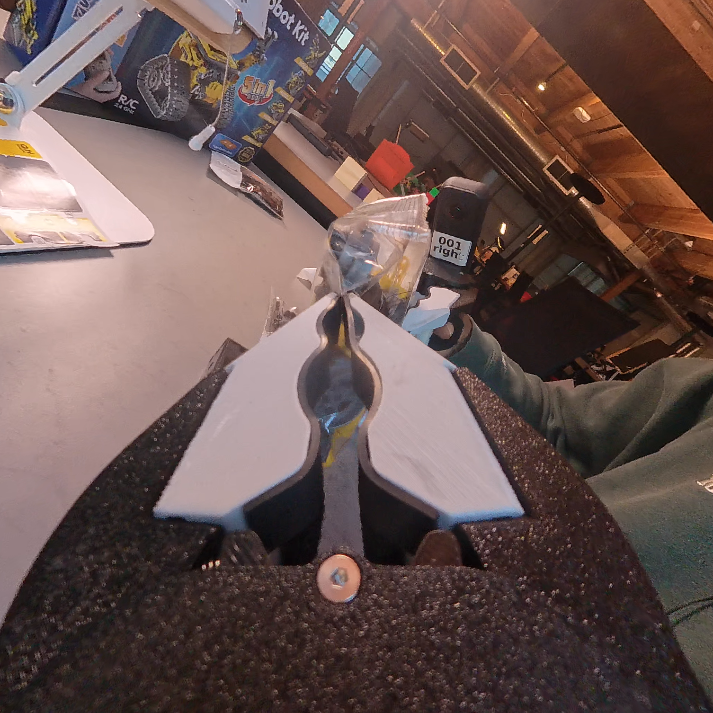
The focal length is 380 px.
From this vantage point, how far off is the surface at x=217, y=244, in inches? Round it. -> 15 in.
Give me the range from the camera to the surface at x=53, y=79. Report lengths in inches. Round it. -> 10 in.
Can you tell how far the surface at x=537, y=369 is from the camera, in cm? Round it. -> 126 cm.
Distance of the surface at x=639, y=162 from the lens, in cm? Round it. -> 494 cm.
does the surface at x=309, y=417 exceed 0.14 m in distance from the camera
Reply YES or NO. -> NO.
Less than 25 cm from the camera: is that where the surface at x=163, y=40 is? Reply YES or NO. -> NO.
